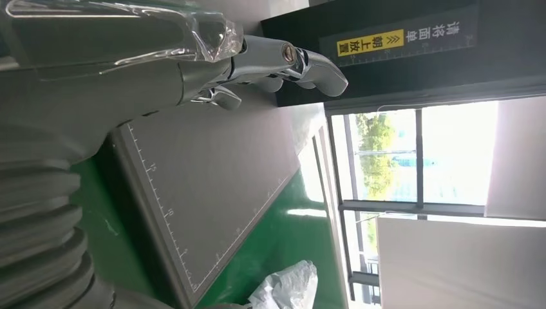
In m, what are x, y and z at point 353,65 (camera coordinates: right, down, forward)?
(0.117, -0.127, 0.408)

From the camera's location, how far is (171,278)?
244 millimetres

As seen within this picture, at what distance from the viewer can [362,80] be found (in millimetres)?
409

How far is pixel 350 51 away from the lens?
1.324 feet

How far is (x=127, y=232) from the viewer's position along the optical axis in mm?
235

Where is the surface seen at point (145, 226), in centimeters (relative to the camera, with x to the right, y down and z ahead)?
(-10.5, 6.1, 22.7)

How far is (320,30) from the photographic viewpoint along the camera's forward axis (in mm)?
410

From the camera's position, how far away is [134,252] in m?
0.241

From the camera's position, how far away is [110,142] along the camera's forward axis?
20.3 centimetres

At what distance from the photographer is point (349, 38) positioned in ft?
1.310

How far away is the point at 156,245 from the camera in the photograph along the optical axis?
233 mm
